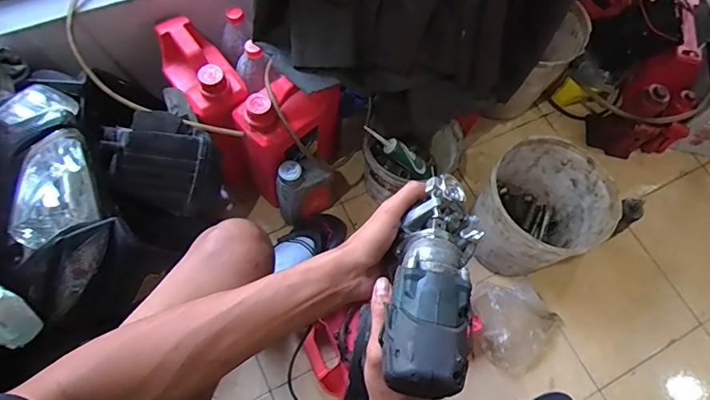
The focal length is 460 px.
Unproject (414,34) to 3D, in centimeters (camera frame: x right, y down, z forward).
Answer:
(10.5, -29.3, 80.4)

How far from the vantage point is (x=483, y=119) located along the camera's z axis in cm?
112.7

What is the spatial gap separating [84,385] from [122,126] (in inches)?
19.27

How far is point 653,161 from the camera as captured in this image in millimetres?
1145

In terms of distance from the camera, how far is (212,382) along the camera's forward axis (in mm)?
404

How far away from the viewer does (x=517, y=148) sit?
882 millimetres

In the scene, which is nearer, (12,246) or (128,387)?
(128,387)

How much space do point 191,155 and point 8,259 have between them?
290 mm

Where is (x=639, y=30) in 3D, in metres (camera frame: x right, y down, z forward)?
(0.646, -0.384, 1.034)

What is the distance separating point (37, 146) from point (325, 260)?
1.511 ft

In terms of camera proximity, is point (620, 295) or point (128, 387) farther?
point (620, 295)

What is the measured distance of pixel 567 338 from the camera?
3.123ft

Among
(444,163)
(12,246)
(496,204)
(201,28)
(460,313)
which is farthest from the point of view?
(444,163)

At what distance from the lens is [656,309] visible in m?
1.000

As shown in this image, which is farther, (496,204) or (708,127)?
(708,127)

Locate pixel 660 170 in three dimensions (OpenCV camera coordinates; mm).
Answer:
(763, -75, 1138)

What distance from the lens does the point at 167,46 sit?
0.783 metres

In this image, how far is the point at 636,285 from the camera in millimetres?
1017

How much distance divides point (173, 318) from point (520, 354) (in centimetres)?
74.8

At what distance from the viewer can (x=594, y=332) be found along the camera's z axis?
96.7cm

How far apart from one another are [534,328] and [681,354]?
33.3 cm

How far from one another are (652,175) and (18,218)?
1.311 metres

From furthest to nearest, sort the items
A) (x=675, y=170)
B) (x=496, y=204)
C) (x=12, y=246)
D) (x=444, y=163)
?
(x=675, y=170) → (x=444, y=163) → (x=496, y=204) → (x=12, y=246)
